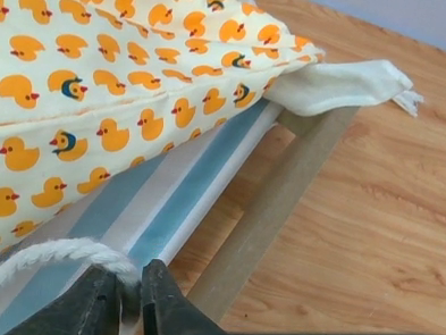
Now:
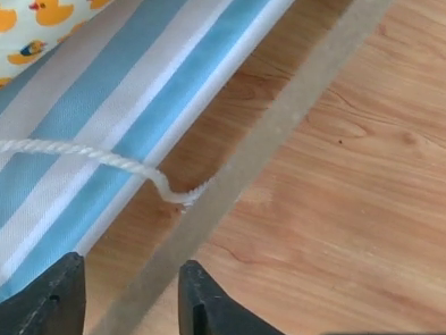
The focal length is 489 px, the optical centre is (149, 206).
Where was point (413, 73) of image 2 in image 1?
[301, 254]
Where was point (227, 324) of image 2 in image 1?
on the gripper
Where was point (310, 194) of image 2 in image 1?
out of view
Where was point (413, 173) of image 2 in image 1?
out of view
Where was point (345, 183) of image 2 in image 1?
out of view
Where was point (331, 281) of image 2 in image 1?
out of view
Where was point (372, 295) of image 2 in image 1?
out of view
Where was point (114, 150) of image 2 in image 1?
out of view
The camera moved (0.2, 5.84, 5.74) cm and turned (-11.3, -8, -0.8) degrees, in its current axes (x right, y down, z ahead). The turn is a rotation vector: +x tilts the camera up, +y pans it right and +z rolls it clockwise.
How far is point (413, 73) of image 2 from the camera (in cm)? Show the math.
Match in image 1: (301, 254)
Lens distortion: small
Without the rotation = (301, 254) rotated by (11.3, 8, 0.8) degrees = (380, 160)
Disparity in y = 160 - 73 = 87 px
Pixels from centre = 160 - 206 = -46 px
Depth = (focal length * move down - pixels from centre * move ahead) / disparity = (489 * 5.84 - (-46) * 5.74) / 87 = (2855.76 - (-264.04)) / 87 = 3119.8 / 87 = 35.9 cm
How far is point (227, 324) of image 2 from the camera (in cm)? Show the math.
Match in image 1: it moves with the camera, so can't triangulate
Depth by eye: about 9.0 cm
